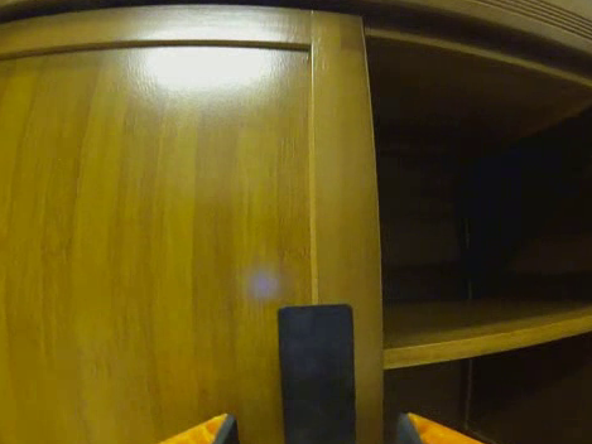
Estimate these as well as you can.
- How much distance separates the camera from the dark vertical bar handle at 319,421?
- About 13.0 cm
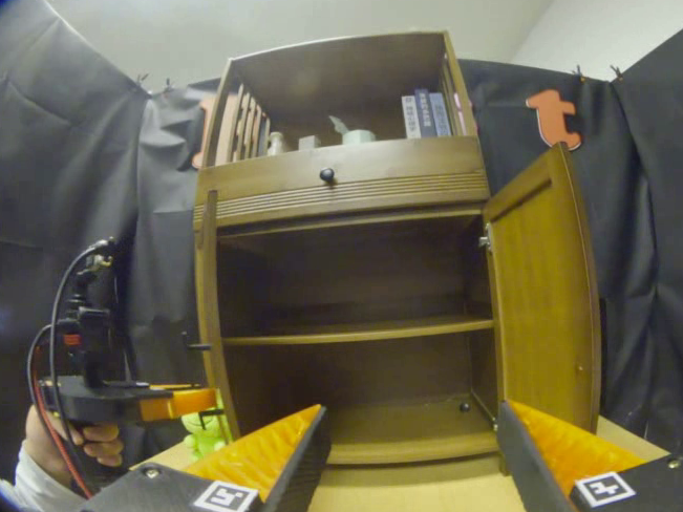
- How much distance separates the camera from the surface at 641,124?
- About 77.7 cm
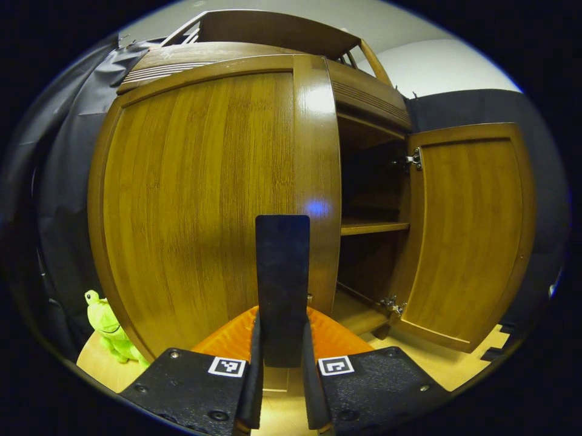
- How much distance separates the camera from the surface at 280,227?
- About 9.9 cm
